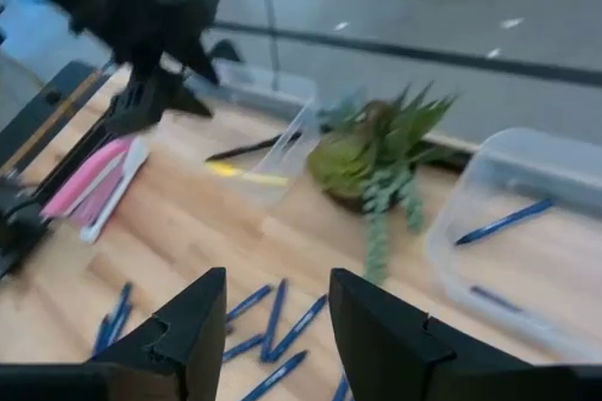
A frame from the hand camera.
forward distance from the gripper tips along the approach axis to the blue crayon located at (287, 368): 19 centimetres
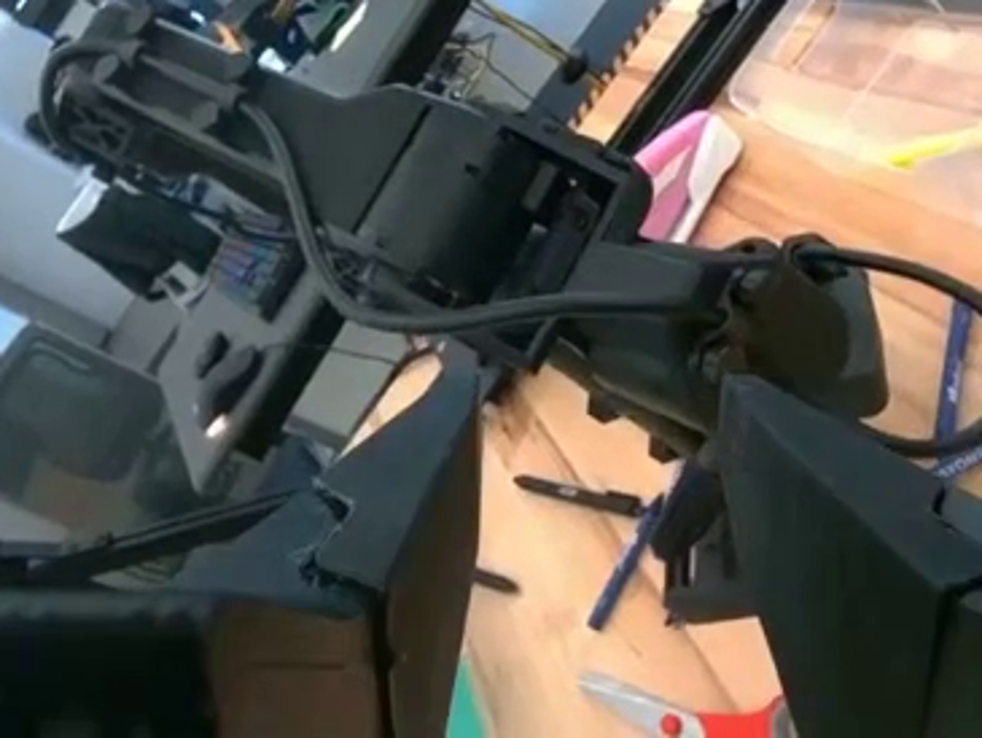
forward distance from the gripper tips along the approach axis to the scissors: 25 centimetres
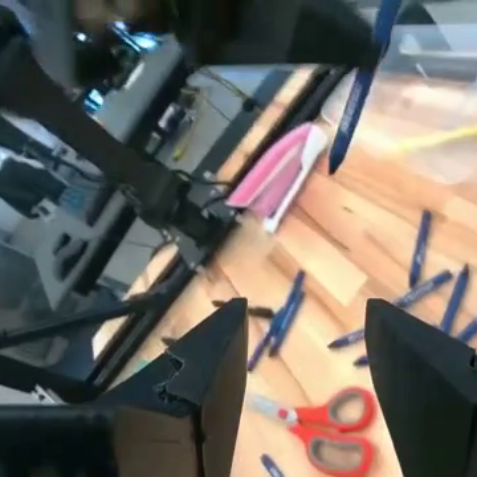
forward distance from the gripper tips along the approach axis to the scissors located at (341, 455): 19 centimetres
